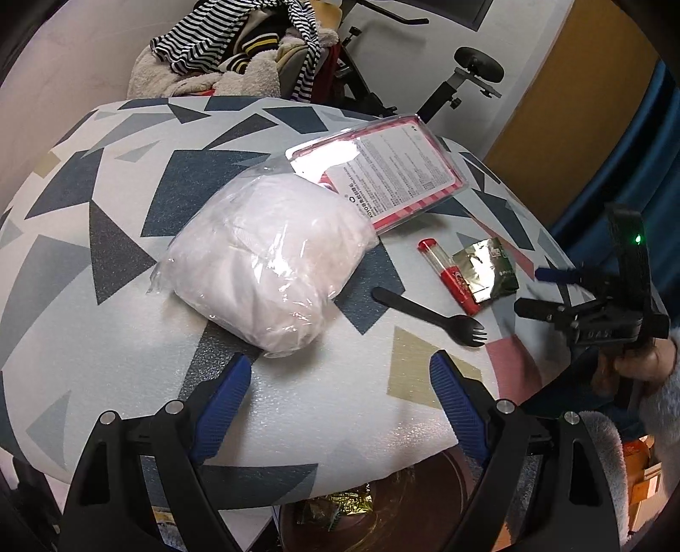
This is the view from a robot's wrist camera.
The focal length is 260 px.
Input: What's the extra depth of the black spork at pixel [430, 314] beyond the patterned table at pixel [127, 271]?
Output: Looks like 0.054 meters.
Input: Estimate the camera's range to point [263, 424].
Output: Roughly 0.117 meters from the viewpoint.
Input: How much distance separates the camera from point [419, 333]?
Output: Its depth is about 0.182 meters.
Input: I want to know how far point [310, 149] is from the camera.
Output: It's roughly 0.223 meters from the lens.
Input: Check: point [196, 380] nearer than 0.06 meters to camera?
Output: Nope
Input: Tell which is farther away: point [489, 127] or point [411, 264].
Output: The more distant is point [489, 127].
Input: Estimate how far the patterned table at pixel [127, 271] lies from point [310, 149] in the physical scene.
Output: Roughly 0.187 meters.
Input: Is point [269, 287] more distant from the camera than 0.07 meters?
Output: Yep
